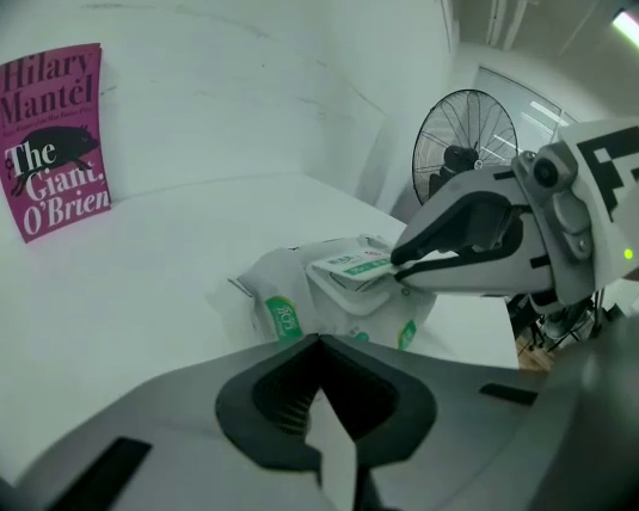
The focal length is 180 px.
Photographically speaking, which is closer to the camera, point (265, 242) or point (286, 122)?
point (265, 242)

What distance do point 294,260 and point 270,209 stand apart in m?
0.190

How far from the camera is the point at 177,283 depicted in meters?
0.150

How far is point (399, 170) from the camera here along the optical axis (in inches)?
56.03

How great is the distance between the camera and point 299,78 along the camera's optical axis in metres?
0.313

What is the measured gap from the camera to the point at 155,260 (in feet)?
0.515

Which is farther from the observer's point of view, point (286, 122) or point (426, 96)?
point (426, 96)

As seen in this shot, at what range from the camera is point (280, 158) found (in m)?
0.432

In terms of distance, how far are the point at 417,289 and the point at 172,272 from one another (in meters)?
0.223

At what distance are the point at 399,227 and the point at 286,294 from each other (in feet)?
1.143

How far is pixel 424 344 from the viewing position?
17.1 centimetres

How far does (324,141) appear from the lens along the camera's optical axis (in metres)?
0.521

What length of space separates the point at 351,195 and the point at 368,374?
95.5 cm

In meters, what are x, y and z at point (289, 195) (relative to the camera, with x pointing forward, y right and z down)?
(0.369, -0.064, -0.129)

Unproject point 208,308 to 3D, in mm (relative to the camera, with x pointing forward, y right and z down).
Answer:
(145, -99, 49)

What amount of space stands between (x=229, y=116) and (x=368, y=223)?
35.5 cm

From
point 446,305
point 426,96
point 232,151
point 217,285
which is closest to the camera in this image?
point 217,285

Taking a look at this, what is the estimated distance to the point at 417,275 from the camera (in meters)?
0.115

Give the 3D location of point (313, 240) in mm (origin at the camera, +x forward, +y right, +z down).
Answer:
(268, -9, -22)

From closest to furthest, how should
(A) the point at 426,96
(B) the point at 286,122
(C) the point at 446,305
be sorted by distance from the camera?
(C) the point at 446,305
(B) the point at 286,122
(A) the point at 426,96

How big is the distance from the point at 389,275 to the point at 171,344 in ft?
0.592

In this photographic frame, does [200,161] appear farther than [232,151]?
No

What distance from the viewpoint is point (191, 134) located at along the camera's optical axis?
238mm
